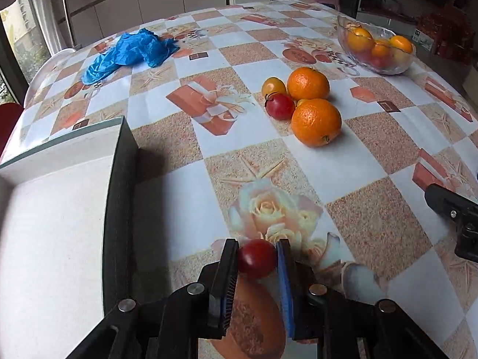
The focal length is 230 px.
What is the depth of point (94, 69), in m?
0.248
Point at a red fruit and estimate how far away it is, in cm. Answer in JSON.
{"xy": [280, 106], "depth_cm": 17.6}
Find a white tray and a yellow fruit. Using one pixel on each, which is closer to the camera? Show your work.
White tray: at (118, 172), depth ~ 12.3 cm
Yellow fruit: at (274, 86), depth ~ 18.6 cm
Depths: 12.3 < 18.6
Closer to the camera: white tray
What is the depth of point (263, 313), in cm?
10.8
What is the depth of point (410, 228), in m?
0.133
